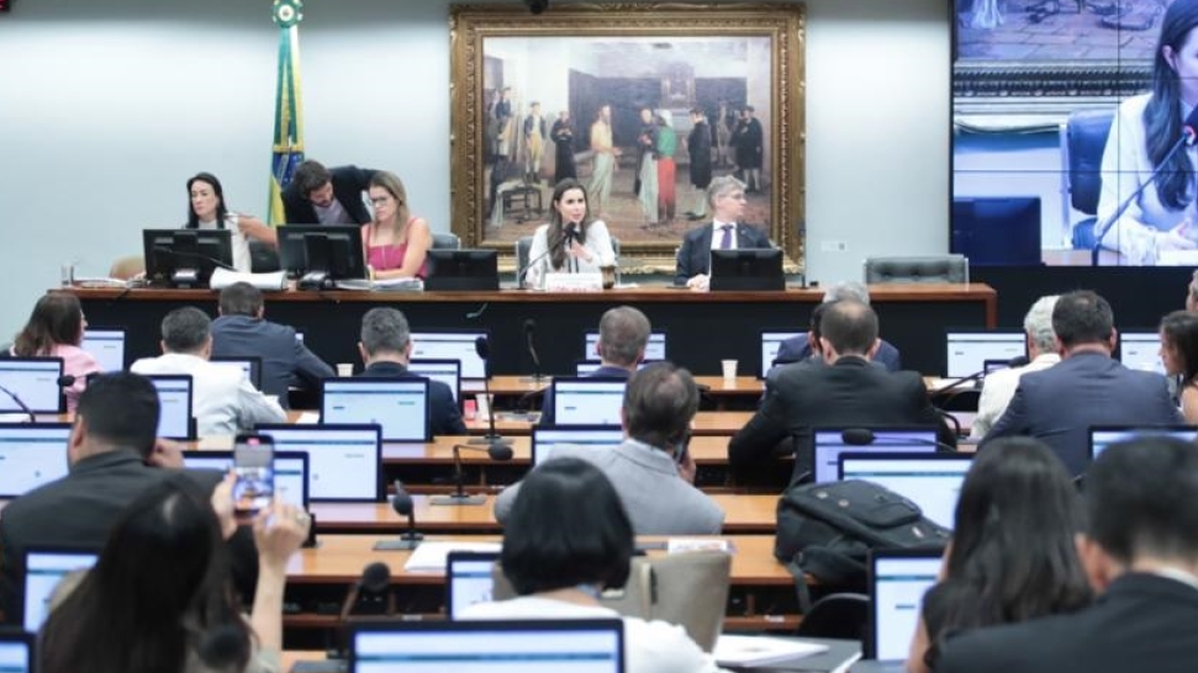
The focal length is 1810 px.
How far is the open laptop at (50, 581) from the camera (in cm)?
412.1
